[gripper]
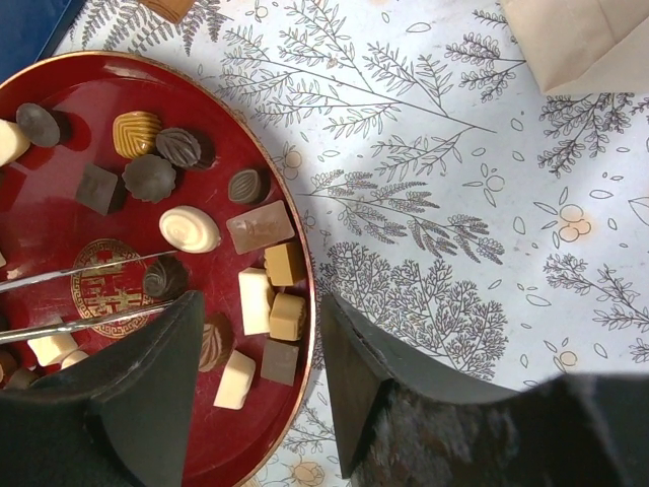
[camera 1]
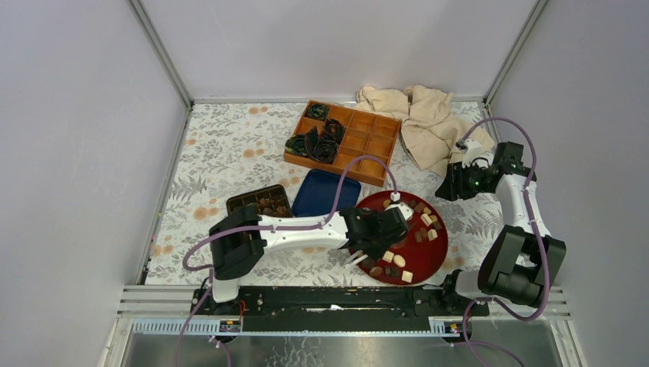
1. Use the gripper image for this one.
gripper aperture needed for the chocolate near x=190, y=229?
2.7 cm
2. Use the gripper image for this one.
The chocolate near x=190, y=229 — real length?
3.9 cm
